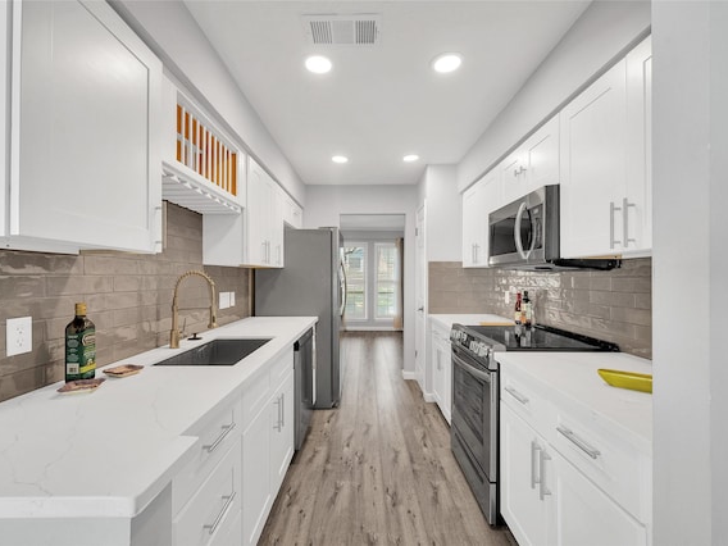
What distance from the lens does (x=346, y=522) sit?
1.98m

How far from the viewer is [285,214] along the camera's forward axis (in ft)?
12.1

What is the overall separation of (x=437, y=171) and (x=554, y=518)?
3270 mm

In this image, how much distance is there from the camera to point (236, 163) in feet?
7.90

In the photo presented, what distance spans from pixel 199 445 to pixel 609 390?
1.34 m

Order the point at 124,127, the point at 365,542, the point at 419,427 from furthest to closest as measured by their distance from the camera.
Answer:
1. the point at 419,427
2. the point at 365,542
3. the point at 124,127

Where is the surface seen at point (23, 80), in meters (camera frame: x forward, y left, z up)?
(0.82, 0.75, 0.43)

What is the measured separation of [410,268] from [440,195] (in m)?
1.23

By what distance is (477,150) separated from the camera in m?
3.29

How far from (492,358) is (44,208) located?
73.2 inches

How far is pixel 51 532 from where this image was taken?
2.16 ft

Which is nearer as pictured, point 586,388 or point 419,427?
point 586,388

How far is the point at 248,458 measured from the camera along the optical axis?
1.54 m

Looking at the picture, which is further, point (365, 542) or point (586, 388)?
point (365, 542)

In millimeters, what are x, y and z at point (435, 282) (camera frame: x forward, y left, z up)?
(3912, -745, -100)

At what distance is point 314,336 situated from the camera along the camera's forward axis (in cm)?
341

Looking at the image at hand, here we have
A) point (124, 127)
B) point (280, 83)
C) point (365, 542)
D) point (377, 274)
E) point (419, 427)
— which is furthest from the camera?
point (377, 274)

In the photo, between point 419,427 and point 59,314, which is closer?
point 59,314

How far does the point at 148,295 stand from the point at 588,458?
1.96 metres

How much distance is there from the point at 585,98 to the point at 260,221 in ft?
7.07

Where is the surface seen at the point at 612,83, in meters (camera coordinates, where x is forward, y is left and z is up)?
(1.51, -1.00, 0.76)

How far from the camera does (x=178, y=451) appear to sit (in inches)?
31.6

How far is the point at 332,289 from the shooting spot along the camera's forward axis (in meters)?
3.60
